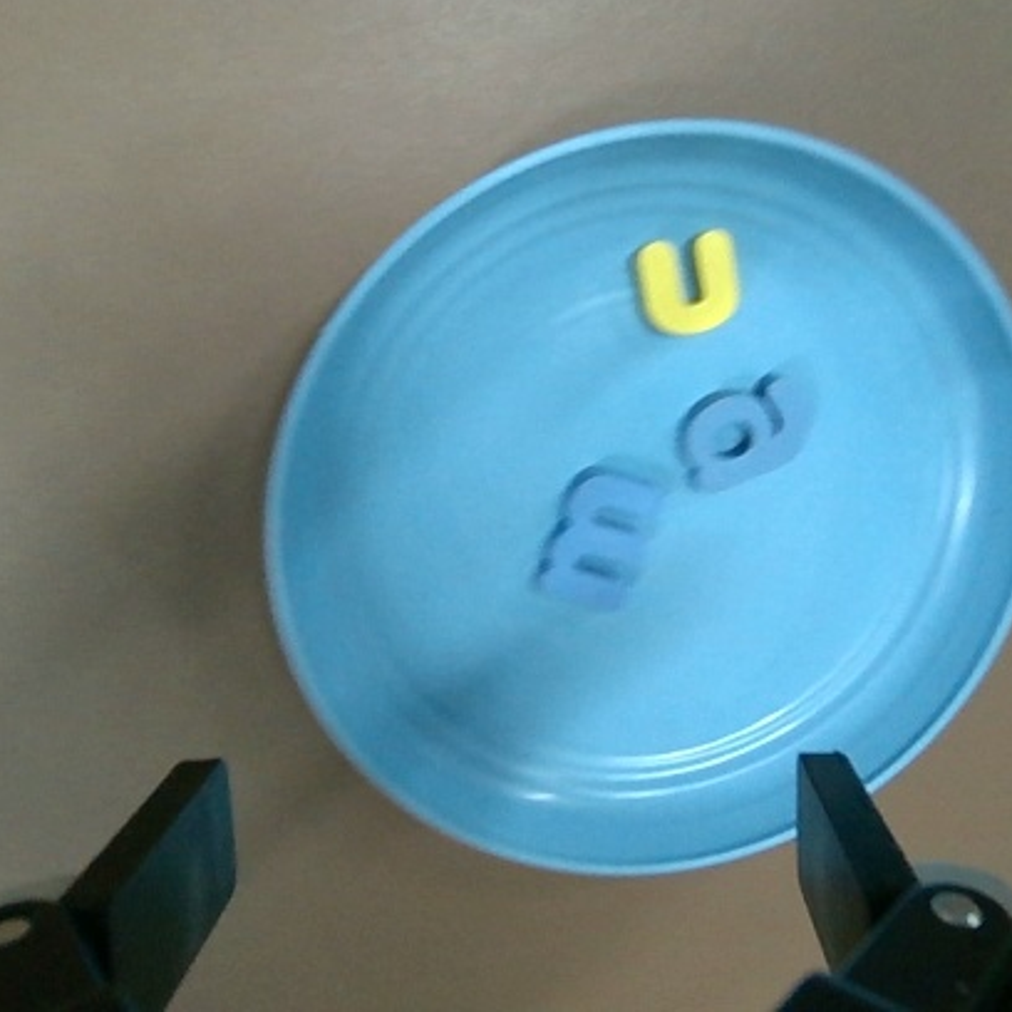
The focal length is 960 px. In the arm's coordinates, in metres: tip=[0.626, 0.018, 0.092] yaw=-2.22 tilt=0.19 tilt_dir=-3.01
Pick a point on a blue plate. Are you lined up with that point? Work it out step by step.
Blue plate: pixel (819, 603)
Spot straight below the gripper: (488, 565)
Offset right in the image ≈ 0.090 m
Offset up in the image ≈ -0.018 m
Image right, in the arm's axes = (cos(yaw), sin(yaw)) = (cos(-2.22), sin(-2.22)) = (-0.605, -0.797)
Image up, in the arm's axes = (-sin(yaw), cos(yaw)) = (0.797, -0.605)
Move = offset right × image right + offset up × image up = 0.090 × (-0.605, -0.797) + (-0.018) × (0.797, -0.605) = (-0.069, -0.061) m
Goal = tip + move = (0.626, 0.018) + (-0.069, -0.061) = (0.557, -0.043) m
Distance to move = √((-0.069)² + (-0.061)²) = 0.092 m
Lined up (within 0.02 m)? 0.092 ≥ 0.02, so no
